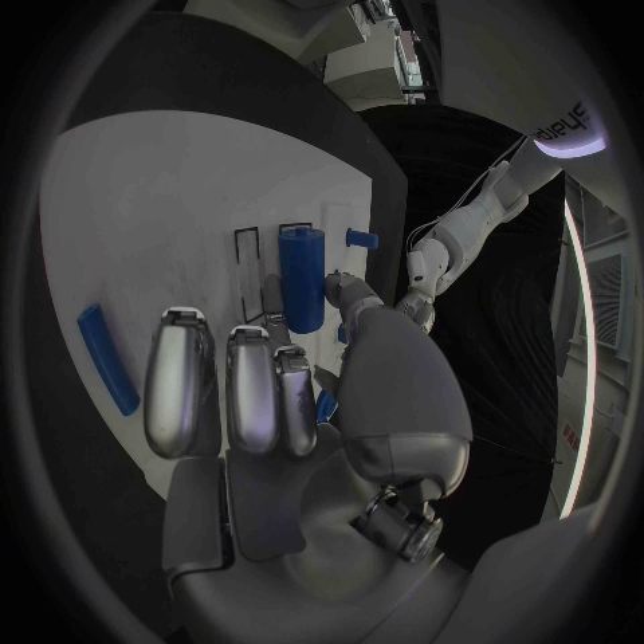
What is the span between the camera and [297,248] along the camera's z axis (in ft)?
0.39

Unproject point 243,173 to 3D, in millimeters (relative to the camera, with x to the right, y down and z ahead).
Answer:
(-53, -84, 106)

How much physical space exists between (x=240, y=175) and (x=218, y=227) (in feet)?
0.11

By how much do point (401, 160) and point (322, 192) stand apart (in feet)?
3.87

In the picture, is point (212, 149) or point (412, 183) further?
point (412, 183)

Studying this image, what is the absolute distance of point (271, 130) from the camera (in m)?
0.11

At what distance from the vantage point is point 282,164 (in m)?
0.13

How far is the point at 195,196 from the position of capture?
0.09m

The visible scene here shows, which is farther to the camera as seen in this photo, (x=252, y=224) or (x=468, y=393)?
(x=468, y=393)

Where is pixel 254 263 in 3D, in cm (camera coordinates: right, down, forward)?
(-4.5, -3.3, 12.2)

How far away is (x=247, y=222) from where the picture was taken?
0.12m

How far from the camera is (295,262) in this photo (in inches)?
4.86

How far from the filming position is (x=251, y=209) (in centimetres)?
12.0

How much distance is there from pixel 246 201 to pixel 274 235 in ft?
0.10

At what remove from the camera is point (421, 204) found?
3.153 feet

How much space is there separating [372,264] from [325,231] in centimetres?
20.3

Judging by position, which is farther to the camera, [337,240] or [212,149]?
[337,240]
